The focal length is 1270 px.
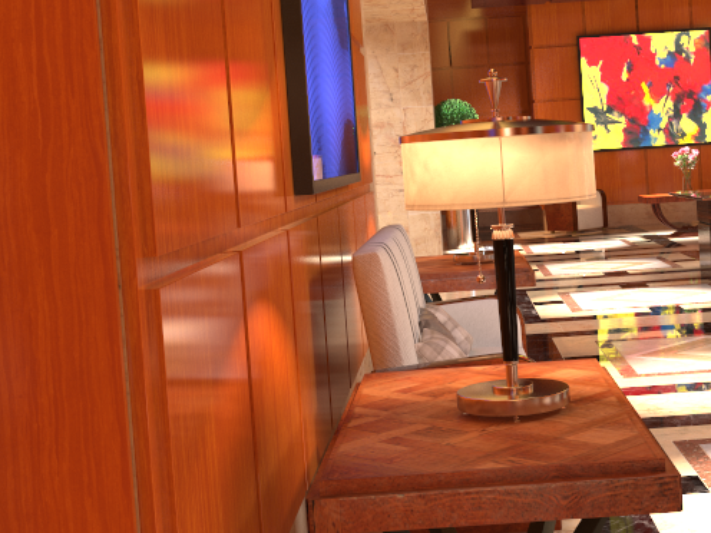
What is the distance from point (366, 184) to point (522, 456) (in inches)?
177

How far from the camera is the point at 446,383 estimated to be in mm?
3446

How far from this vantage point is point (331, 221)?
4898 mm

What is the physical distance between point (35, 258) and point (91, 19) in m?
0.37

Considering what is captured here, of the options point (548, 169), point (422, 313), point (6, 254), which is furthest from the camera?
point (422, 313)

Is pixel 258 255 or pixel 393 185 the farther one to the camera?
pixel 393 185

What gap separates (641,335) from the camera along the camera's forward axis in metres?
7.95

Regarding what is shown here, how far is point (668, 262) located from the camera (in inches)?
494

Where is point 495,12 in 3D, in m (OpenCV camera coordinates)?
(2.31, -4.22, 20.78)

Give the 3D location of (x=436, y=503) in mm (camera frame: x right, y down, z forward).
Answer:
(157, 455, 2461)

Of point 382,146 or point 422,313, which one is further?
point 382,146

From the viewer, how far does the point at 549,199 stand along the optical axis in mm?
2757

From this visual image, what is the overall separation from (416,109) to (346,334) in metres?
9.19

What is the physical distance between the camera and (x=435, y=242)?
1426cm

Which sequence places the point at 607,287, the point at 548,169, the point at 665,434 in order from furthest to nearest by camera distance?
the point at 607,287 → the point at 665,434 → the point at 548,169

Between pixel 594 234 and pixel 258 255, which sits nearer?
pixel 258 255

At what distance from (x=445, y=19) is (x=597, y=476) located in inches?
746

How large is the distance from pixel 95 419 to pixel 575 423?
1221mm

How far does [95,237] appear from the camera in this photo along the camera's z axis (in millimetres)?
1961

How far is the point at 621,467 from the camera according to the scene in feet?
8.05

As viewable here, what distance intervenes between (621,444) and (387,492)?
1.62ft

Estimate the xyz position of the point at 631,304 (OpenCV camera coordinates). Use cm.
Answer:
(209, 29, 953)

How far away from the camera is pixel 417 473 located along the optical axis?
8.18ft
